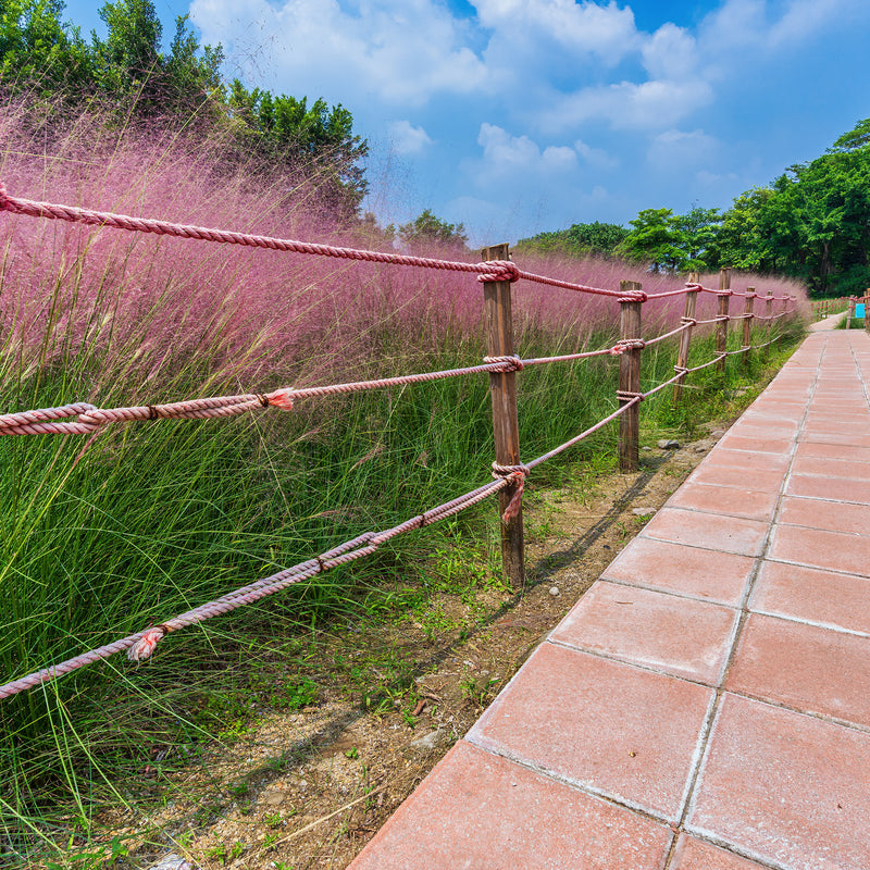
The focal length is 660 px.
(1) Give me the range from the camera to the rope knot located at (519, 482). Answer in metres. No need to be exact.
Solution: 2.0 m
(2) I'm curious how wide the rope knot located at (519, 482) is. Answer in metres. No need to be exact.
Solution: 0.1 m
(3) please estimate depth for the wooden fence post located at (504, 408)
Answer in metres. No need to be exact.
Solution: 1.9 m
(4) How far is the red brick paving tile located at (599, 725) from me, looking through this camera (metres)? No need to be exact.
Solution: 1.4 m
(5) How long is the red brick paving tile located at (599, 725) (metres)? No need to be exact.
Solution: 0.4 m
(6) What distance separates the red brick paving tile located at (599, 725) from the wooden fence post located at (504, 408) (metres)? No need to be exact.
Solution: 0.9 m
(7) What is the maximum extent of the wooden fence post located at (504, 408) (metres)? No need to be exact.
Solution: 1.0 m
